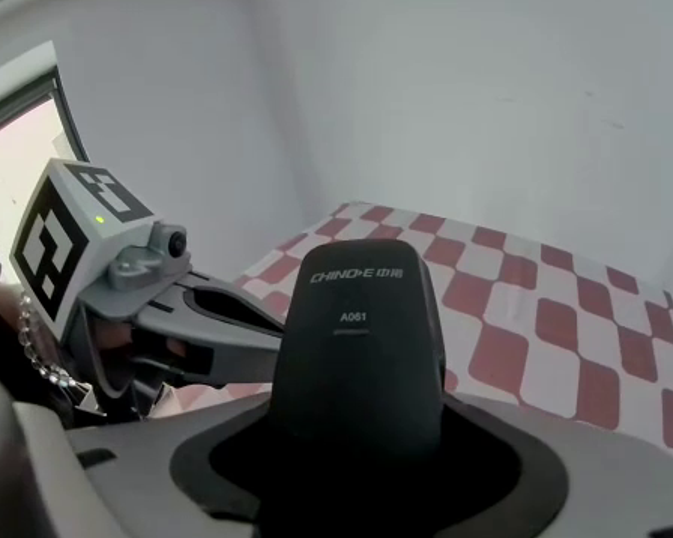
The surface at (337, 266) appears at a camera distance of 10.9 cm.
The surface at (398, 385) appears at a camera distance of 7.6 cm.
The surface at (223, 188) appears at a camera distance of 122.4 cm.
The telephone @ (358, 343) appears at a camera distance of 8.8 cm.
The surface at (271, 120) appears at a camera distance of 129.0 cm.
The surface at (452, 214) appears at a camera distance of 97.9 cm.
